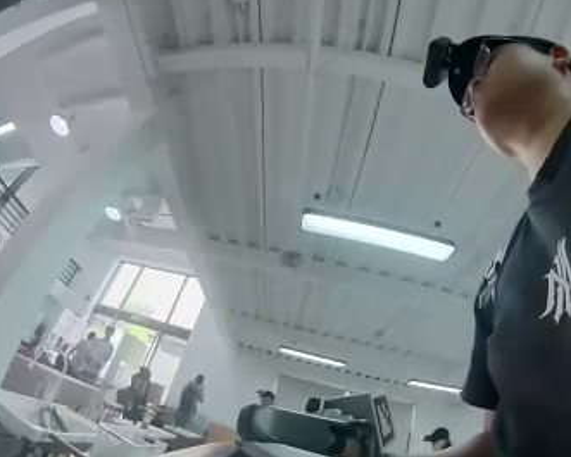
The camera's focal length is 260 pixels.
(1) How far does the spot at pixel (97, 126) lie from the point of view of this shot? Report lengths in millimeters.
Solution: ~4625 millimeters
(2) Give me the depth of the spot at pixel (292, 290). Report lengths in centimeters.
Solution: ~328.1 centimeters
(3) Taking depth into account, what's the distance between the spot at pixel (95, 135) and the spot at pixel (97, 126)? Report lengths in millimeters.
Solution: ~205 millimeters
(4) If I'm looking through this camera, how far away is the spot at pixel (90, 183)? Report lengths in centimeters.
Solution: ~109.3 centimeters
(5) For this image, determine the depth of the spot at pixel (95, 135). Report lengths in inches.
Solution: ~185.9 inches
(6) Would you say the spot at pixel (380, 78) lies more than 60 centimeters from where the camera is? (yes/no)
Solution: Yes
